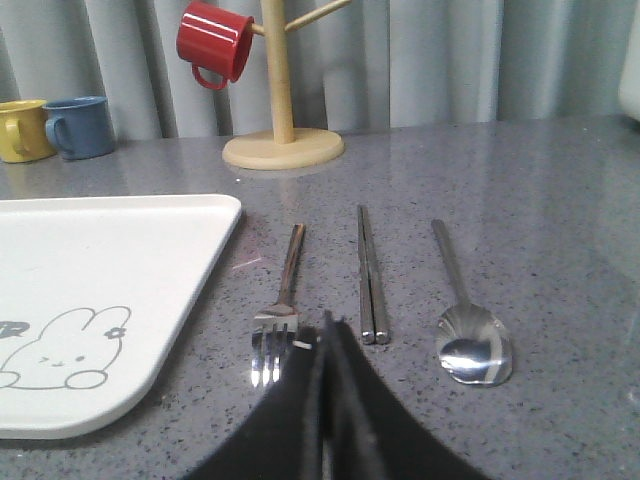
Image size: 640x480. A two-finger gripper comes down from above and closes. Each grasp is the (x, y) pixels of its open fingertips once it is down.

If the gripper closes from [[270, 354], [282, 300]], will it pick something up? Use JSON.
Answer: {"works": false, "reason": "slips"}

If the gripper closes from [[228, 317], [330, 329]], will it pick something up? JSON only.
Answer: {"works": true}

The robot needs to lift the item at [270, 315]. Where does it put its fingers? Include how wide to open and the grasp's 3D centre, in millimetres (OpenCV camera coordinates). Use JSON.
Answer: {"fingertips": [[238, 321], [319, 323]], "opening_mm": 47, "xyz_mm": [-22, 53, 278]}

